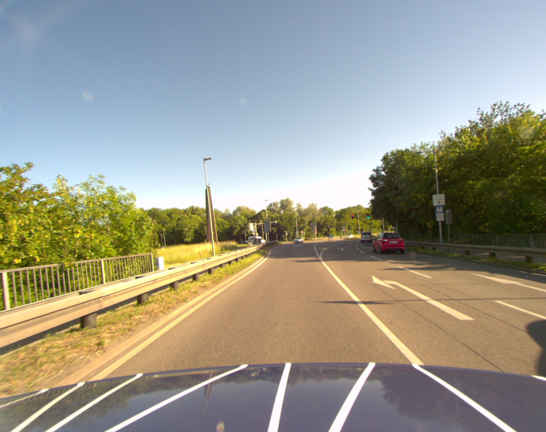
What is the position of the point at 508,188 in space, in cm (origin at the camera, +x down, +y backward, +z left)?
(-158, -1390, -1394)

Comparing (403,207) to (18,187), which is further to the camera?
(403,207)

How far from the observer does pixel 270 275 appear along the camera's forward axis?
10.4 meters

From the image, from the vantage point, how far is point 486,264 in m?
10.6

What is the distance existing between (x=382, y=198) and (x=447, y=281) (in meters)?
29.4

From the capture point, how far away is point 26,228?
8.03m

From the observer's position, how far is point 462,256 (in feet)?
47.3

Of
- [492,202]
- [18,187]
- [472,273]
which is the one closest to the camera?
[472,273]

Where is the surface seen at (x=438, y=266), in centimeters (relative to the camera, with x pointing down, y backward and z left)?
(245, -1128, -805)

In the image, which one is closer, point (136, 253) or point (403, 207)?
point (136, 253)

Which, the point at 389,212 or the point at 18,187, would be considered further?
the point at 389,212

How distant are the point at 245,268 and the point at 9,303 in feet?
25.0

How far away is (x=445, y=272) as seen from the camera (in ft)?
31.8

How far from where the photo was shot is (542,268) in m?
8.57

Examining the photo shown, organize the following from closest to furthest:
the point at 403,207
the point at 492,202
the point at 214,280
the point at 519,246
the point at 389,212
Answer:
the point at 214,280 → the point at 519,246 → the point at 492,202 → the point at 403,207 → the point at 389,212

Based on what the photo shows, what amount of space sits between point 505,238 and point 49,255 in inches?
874

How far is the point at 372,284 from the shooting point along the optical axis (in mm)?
7866

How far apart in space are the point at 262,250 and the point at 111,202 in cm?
1696

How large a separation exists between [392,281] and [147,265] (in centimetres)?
985

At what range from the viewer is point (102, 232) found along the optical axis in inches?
359

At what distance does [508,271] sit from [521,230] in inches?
324

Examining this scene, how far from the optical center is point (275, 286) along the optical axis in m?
7.97

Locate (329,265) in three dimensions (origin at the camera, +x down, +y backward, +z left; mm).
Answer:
(2782, -13387, -3197)
